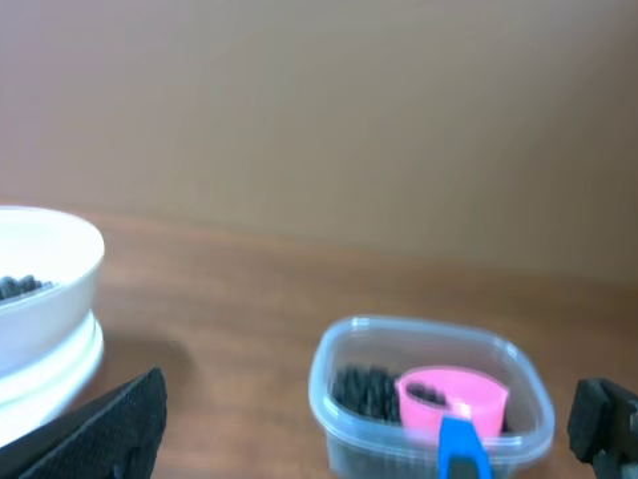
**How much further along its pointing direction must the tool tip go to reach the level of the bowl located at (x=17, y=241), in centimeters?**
25.1

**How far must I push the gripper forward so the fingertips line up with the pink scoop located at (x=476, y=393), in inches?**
6.7

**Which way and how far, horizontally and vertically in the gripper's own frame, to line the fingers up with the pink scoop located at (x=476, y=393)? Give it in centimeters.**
7.3 right, 16.4 down

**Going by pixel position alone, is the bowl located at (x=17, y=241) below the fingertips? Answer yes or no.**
no

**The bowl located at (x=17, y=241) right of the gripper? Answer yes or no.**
no

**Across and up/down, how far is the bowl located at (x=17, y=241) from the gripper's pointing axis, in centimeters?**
30.2 left, 8.0 down

